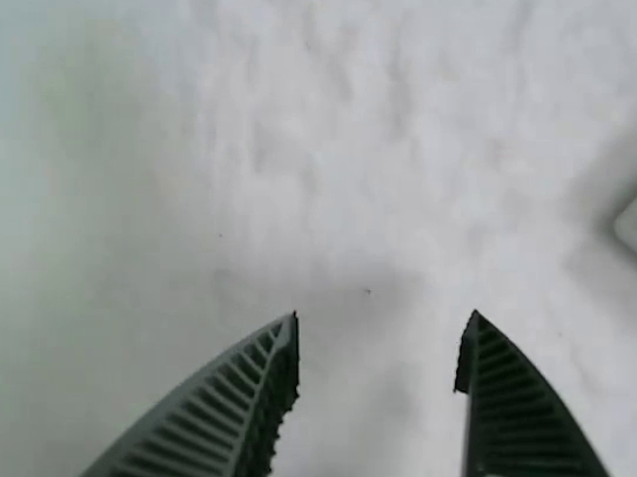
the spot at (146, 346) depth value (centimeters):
15.0
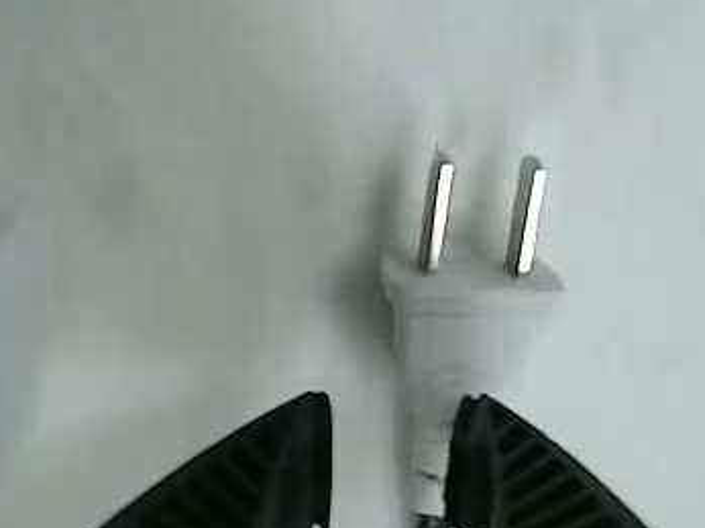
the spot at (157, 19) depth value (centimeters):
11.7
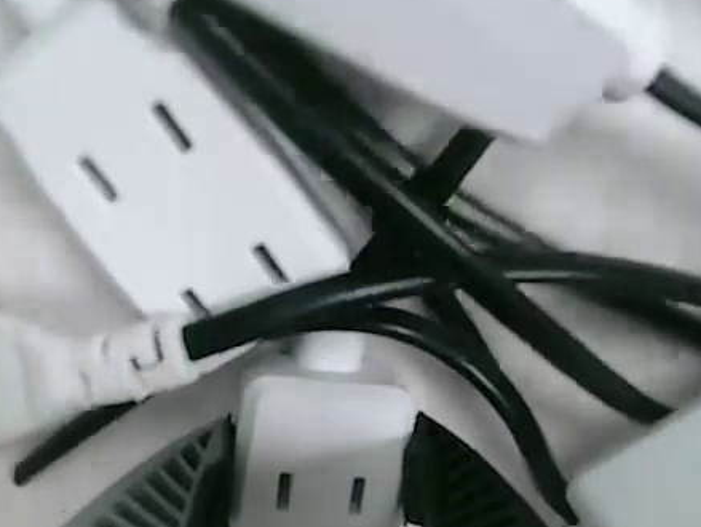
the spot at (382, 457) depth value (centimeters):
11.8
